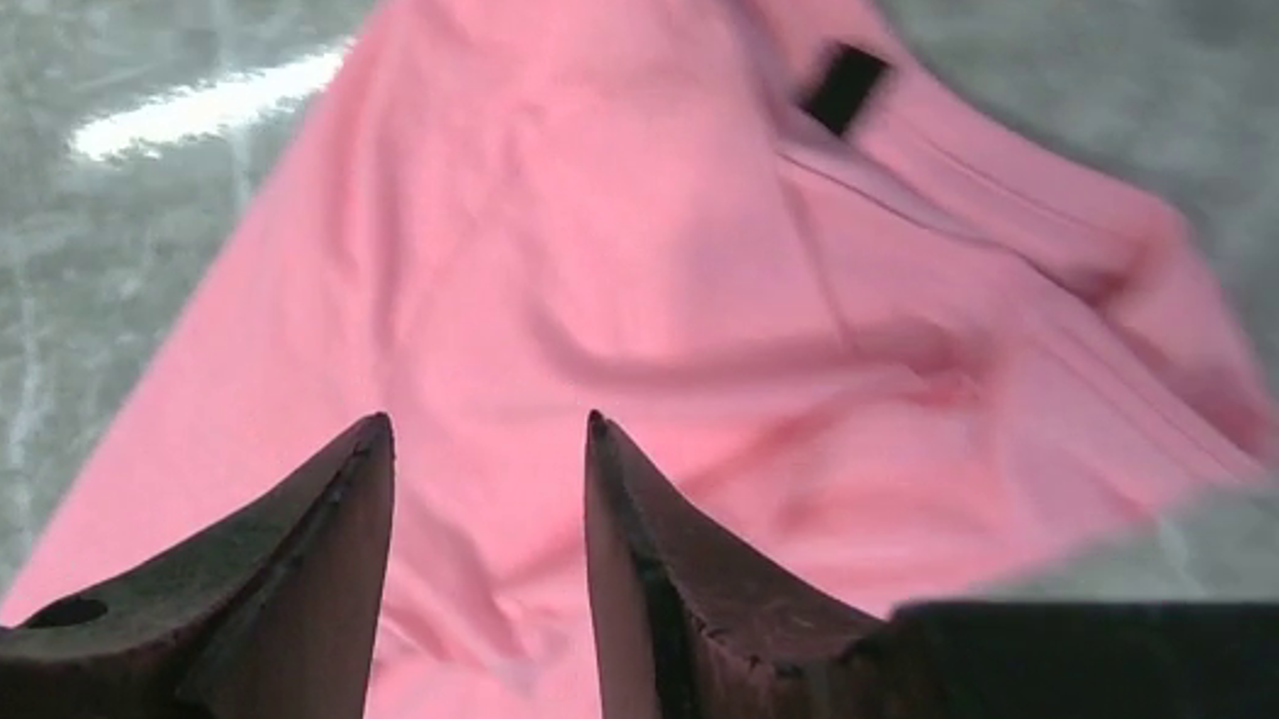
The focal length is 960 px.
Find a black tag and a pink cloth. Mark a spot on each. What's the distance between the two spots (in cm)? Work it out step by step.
Black tag: at (853, 71), depth ≈ 22.6 cm
Pink cloth: at (919, 349), depth ≈ 24.4 cm
Gap across the image ≈ 7.0 cm
Depth gap = 24.4 - 22.6 = 1.8 cm
Distance = √(gap across the image² + depth gap²) = √(7.0² + 1.8²) = 7.2 cm
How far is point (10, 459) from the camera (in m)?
0.317
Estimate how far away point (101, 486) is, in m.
0.313
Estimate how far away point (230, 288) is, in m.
0.279
